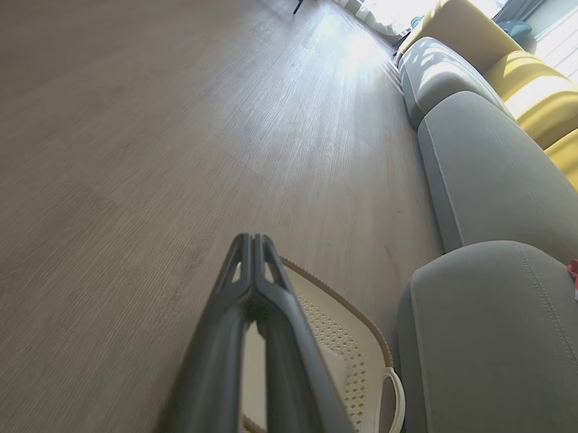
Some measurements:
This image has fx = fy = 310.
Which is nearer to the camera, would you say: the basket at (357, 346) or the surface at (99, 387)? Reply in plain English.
Closer: the surface at (99, 387)
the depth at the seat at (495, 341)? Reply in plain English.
Somewhere near 51.1 cm.
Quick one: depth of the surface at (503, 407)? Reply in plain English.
45.2 cm from the camera.
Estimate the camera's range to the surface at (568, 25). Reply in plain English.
The surface at (568, 25) sits about 254.8 cm away.
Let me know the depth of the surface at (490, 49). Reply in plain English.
247.3 cm or so.
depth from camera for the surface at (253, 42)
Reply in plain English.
The camera is 138.4 cm from the surface at (253, 42).
